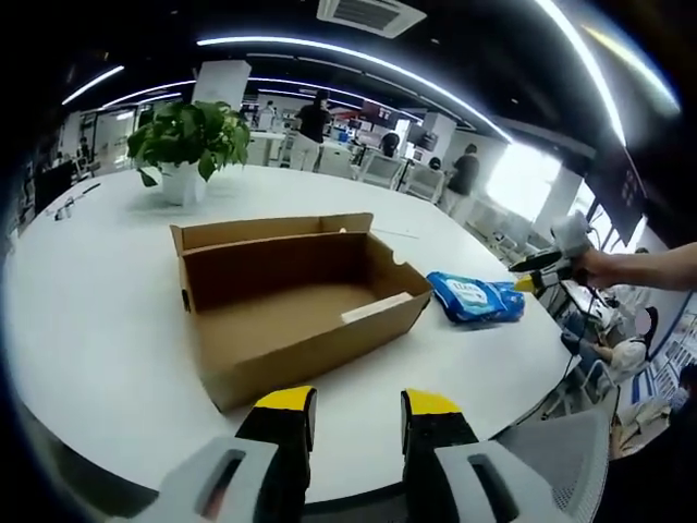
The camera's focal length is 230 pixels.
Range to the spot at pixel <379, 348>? 31 cm
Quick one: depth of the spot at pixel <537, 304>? 63 cm
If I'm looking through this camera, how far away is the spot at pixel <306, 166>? 249 cm
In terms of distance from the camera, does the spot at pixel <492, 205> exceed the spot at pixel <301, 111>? yes
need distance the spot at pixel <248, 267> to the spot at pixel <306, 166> 267 cm
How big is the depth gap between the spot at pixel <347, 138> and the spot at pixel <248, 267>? 395 cm
